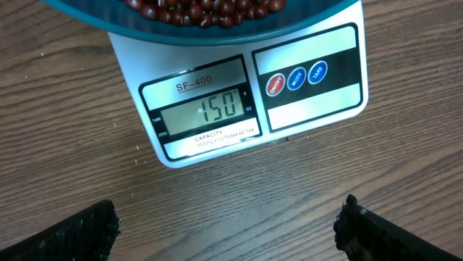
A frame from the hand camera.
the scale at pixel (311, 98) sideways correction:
5 centimetres to the right
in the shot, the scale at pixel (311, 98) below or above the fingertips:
above
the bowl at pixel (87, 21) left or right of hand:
left
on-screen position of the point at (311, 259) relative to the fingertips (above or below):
below
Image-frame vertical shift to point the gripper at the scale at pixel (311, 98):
up
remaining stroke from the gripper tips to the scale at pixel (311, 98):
8 centimetres
